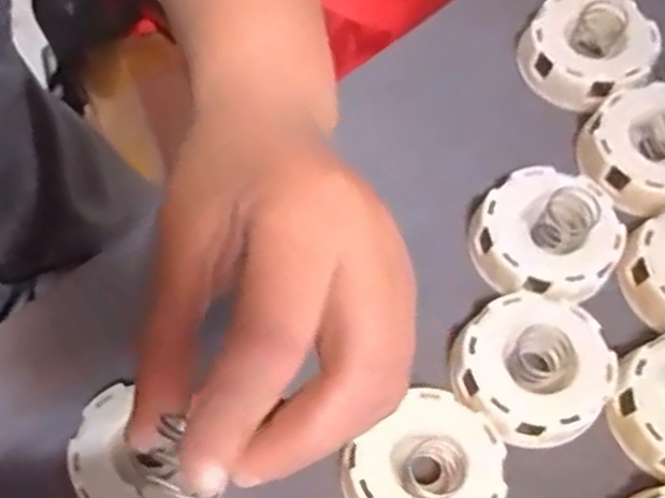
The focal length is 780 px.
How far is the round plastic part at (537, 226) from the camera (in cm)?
36.3
